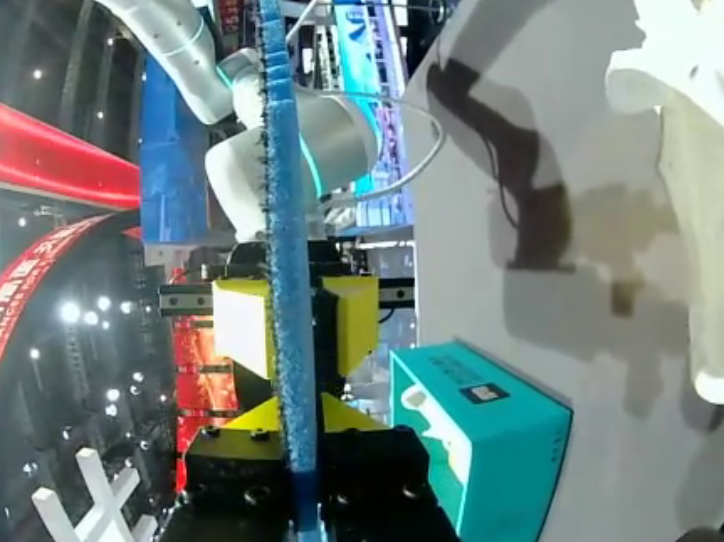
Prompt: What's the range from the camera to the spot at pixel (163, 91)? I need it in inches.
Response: Roughly 81.4 in from the viewpoint.

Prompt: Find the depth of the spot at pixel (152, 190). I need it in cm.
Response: The spot at pixel (152, 190) sits about 210.1 cm away.

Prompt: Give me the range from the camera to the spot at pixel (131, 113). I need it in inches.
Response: Approximately 198.1 in.

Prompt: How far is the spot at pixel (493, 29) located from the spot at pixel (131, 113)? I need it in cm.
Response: ~683.8 cm

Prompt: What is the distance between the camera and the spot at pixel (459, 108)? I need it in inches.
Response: The depth is 22.5 in.

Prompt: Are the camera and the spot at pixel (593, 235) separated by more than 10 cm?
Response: Yep.

